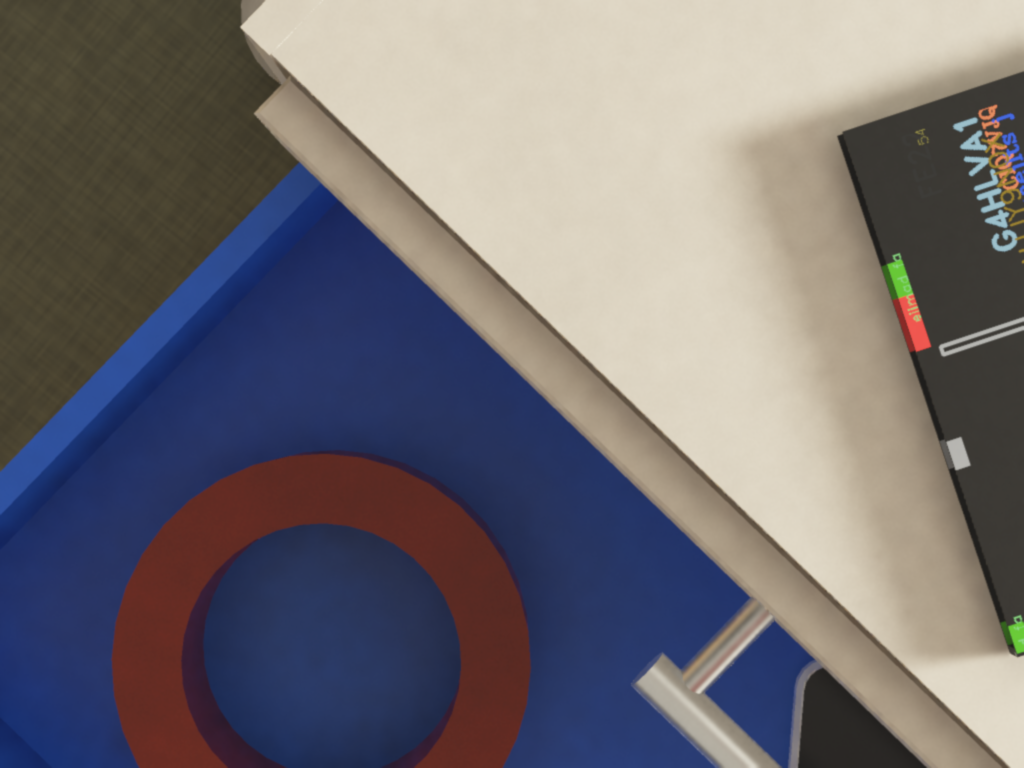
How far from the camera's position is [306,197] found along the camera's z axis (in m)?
0.657

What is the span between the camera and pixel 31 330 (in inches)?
39.20

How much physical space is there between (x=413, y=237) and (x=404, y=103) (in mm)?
31

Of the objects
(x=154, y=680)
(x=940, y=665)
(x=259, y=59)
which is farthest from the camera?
(x=259, y=59)

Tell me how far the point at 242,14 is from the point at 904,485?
1.589 ft

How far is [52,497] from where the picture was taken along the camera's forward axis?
717mm

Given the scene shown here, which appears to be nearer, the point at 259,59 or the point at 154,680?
the point at 154,680

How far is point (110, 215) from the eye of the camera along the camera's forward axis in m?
0.996

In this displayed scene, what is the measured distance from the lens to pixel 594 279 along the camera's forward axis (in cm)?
54.3

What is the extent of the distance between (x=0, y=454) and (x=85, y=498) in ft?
0.953

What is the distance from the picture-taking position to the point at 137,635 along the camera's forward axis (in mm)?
669

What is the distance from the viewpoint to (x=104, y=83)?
0.996 metres

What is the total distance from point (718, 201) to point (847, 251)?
0.100ft

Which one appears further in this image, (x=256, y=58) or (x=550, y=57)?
(x=256, y=58)

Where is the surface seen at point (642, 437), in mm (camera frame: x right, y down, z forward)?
(29, 12, 554)

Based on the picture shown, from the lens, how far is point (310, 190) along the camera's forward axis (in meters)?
0.657

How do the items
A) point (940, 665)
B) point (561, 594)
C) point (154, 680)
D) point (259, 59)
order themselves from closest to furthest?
point (940, 665) → point (154, 680) → point (561, 594) → point (259, 59)

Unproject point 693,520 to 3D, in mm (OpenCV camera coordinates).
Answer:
(41, 31, 553)

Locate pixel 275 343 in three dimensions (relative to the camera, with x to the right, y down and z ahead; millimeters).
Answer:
(-69, -12, 717)

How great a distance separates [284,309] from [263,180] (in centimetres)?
28.7

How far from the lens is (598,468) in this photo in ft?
2.353

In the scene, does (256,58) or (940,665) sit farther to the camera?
(256,58)

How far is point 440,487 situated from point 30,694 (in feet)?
0.451
